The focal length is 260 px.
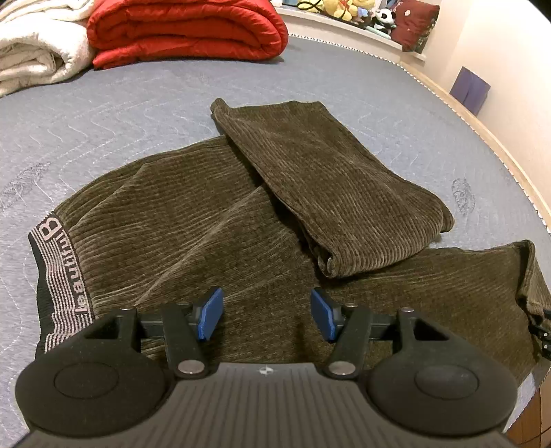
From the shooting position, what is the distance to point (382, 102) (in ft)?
2.05

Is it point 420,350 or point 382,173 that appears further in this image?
point 382,173

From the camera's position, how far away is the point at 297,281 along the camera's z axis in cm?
22.9

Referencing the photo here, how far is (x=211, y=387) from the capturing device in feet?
0.17

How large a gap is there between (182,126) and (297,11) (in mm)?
1067

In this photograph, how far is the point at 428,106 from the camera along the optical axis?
0.76m

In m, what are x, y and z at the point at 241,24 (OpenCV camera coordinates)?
(-0.079, -0.553, 0.526)

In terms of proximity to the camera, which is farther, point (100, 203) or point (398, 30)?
point (398, 30)

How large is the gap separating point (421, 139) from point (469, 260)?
0.37 meters

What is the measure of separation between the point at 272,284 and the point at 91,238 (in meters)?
0.17

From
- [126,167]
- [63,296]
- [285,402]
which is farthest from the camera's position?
[126,167]

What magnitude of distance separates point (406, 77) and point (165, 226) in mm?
1368

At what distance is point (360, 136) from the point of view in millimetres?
456

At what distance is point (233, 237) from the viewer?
22.9cm

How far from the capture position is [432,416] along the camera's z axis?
37mm

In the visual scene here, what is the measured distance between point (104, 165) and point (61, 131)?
0.589 feet

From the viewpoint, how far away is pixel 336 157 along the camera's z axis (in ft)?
1.06

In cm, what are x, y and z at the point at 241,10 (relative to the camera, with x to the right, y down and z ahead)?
(-7.5, -56.6, 47.8)

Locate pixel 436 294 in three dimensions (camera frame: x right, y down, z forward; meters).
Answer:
(0.196, 0.077, 0.251)

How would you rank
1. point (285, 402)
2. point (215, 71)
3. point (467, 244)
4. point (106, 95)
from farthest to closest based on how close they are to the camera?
point (215, 71) → point (106, 95) → point (467, 244) → point (285, 402)

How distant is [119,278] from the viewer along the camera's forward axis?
191mm

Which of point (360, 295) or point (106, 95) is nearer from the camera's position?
point (360, 295)

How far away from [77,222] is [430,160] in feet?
2.06
